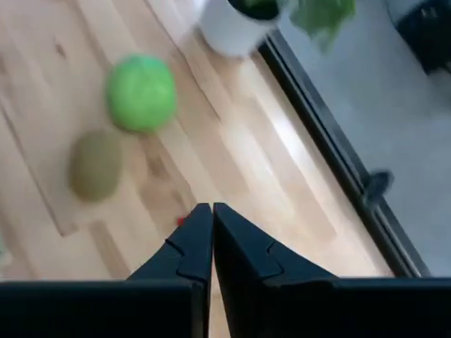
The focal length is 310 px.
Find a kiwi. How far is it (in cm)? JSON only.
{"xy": [95, 160], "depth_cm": 28.5}
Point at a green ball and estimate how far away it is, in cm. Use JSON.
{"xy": [141, 87], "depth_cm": 29.7}
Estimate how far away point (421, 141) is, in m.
1.98
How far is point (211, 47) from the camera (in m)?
0.42
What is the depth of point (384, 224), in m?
0.42
